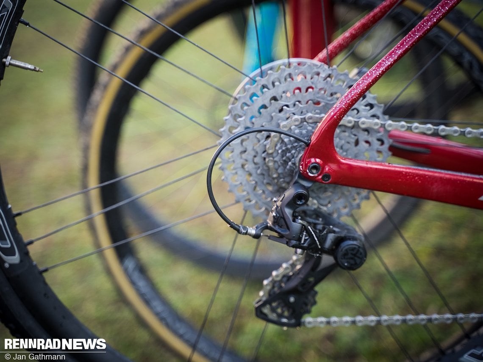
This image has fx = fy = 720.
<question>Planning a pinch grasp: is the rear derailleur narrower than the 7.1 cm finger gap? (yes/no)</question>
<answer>no</answer>
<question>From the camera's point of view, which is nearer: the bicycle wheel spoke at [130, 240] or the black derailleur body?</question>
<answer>the black derailleur body</answer>
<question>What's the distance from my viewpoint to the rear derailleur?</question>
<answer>about 79.0 cm</answer>
